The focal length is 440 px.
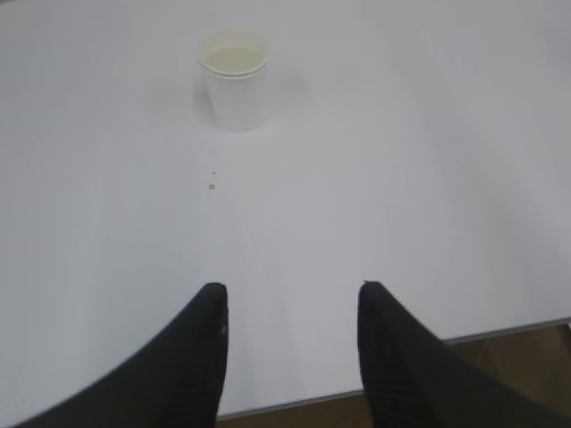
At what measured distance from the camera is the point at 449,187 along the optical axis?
0.445m

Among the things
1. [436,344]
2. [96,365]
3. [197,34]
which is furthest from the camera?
[197,34]

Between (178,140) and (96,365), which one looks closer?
(96,365)

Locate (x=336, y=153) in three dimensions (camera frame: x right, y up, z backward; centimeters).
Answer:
(5.5, 4.9, -47.3)

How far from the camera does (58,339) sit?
35.5 centimetres

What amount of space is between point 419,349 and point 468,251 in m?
0.349

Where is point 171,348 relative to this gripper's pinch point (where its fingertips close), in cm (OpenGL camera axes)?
(-2.4, 0.3, 3.6)

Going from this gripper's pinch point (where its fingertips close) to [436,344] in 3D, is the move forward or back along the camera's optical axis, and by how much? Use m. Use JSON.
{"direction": "back", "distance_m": 0.034}

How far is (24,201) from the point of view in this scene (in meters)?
0.433

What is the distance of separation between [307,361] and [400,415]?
276 millimetres

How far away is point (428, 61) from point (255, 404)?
455 mm

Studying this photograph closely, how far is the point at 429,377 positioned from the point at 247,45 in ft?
1.405

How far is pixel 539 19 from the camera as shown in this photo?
2.035ft

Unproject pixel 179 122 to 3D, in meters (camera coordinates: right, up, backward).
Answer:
(-0.120, 0.087, -0.499)

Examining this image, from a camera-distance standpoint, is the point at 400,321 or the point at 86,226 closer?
the point at 400,321

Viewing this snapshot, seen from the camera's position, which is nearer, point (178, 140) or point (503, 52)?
point (178, 140)

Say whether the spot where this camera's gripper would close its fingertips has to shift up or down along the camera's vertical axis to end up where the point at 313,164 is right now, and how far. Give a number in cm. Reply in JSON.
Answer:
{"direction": "up", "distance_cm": 6.9}

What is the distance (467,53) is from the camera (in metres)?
0.574

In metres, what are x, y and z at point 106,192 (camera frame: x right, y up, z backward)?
(-0.179, 0.007, -0.441)

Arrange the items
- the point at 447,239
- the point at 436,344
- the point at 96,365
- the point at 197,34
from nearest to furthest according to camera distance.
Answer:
the point at 436,344 < the point at 96,365 < the point at 447,239 < the point at 197,34

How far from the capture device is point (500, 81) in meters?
0.541

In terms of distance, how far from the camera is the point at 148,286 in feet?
1.252

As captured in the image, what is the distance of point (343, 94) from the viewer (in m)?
0.528

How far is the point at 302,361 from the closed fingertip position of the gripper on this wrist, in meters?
0.244

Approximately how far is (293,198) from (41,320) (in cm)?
24.3

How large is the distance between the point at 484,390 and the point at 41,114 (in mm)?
548

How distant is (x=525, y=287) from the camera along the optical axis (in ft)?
1.252
